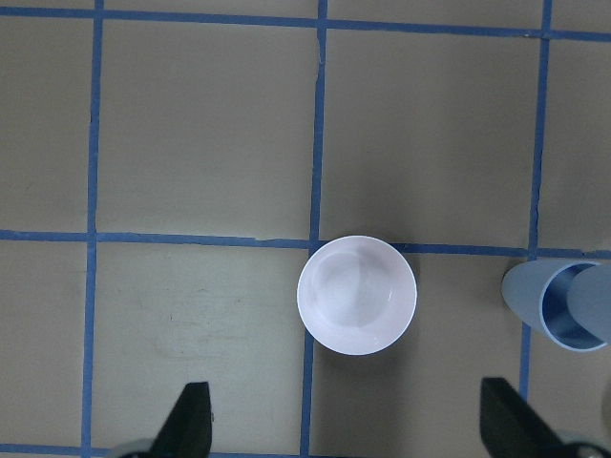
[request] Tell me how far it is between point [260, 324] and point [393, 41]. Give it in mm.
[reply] about 340 mm
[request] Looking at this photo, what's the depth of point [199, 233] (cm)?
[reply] about 48.0 cm
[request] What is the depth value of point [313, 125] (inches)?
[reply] about 18.9 in
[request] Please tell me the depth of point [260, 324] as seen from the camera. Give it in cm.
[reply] about 48.3 cm
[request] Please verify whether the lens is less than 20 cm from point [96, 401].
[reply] no
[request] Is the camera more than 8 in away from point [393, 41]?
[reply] yes
